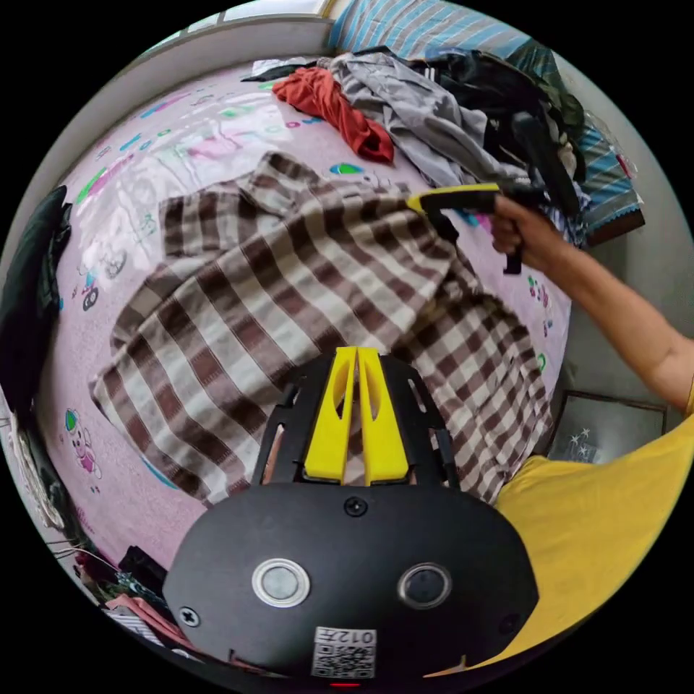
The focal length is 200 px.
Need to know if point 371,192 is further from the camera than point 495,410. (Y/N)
N

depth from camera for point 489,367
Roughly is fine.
307 mm.

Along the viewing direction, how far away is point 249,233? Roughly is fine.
Its depth is about 216 mm.

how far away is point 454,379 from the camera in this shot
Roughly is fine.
Looks like 288 mm.

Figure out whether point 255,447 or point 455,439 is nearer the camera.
Point 255,447.

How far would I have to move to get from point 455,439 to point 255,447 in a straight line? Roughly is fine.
That's roughly 277 mm.

